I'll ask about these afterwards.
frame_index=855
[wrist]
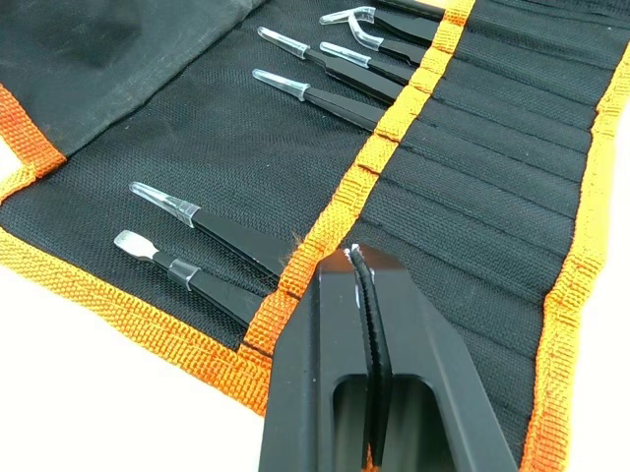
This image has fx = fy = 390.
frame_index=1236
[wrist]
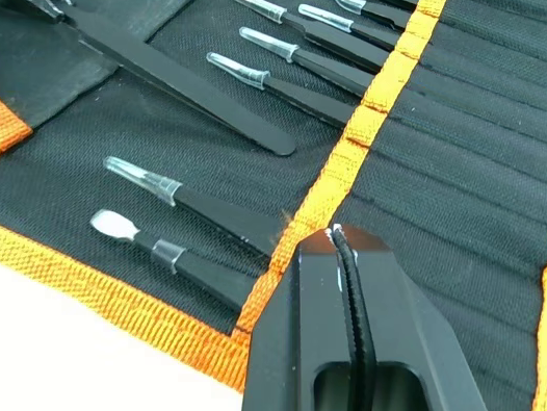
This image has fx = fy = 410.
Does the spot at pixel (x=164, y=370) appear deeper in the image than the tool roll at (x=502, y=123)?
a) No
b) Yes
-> a
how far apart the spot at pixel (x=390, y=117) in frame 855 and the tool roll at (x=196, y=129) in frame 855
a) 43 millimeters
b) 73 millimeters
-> b
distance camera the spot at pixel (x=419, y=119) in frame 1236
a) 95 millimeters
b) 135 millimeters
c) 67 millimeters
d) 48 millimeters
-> b
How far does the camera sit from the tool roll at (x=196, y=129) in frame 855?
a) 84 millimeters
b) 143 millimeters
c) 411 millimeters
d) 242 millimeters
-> b
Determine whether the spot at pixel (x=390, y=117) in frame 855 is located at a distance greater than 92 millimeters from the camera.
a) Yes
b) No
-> a
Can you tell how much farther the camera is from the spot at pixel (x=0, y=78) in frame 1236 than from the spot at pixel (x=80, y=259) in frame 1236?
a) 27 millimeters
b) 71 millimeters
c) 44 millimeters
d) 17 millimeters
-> a
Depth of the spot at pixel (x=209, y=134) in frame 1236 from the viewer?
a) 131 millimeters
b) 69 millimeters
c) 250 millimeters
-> a
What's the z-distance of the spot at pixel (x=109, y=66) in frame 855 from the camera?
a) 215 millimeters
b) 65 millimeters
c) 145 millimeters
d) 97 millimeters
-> c
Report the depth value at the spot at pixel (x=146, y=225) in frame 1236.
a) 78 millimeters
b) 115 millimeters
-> b
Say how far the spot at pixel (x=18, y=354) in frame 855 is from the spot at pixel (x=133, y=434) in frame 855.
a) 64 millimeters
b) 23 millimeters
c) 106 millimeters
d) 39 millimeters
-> d
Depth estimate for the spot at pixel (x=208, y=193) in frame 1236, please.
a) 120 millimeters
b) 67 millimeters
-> a
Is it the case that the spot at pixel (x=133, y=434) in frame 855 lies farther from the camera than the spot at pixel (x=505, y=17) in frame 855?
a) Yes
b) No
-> b
